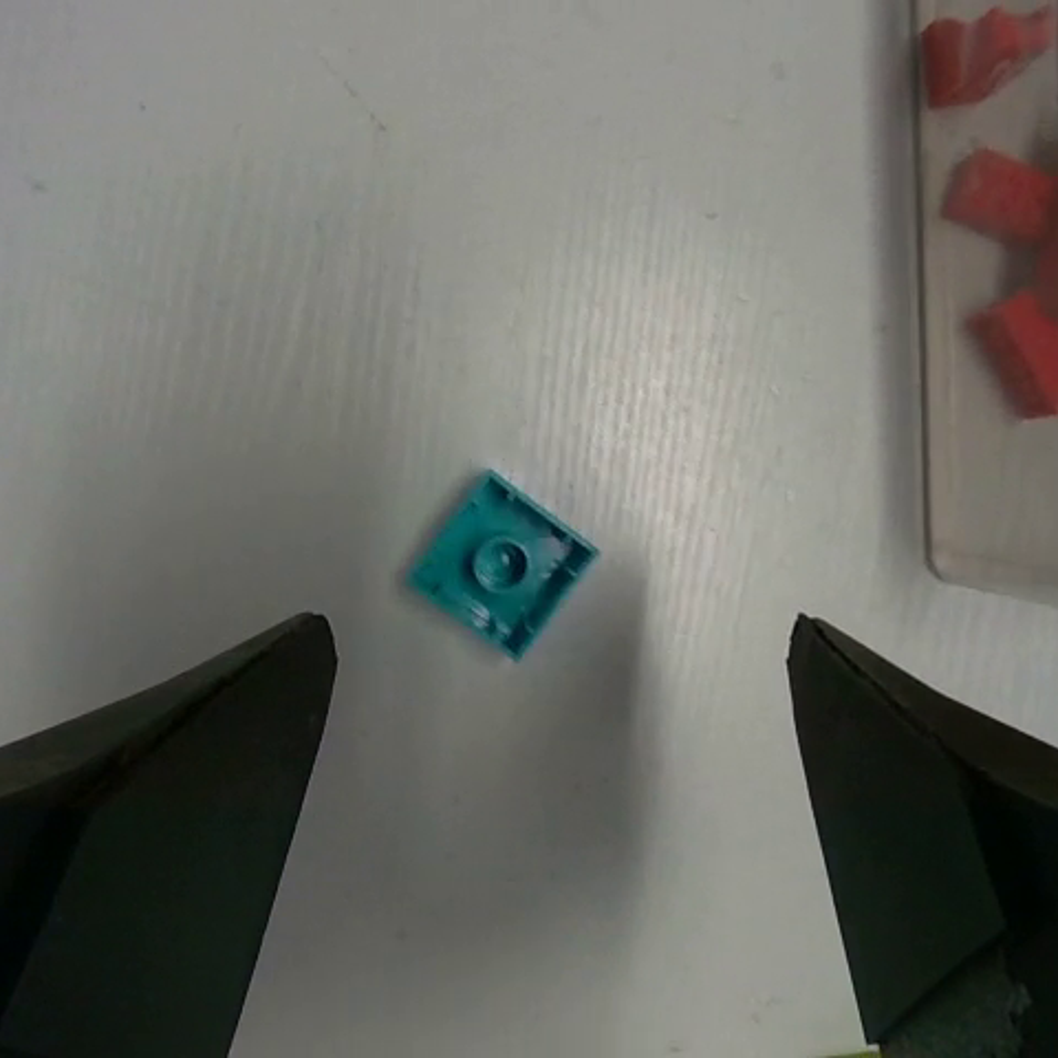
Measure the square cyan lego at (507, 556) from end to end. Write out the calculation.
Physical span ≈ 3.1 cm
Edges: (460, 620), (543, 509)
Span in pixels = √((543 − 460)² + (620 − 509)²) = 139 px
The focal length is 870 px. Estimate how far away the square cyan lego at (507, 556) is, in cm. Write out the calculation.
Depth = focal length × physical span / span in pixels = 870 × 3.1 / 139 = 19.4 cm
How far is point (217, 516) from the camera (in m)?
0.206
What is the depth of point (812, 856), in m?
0.233
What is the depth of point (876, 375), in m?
0.227
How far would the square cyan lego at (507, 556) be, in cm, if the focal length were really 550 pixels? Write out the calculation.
Depth = focal length × physical span / span in pixels = 550 × 3.1 / 139 = 12.3 cm
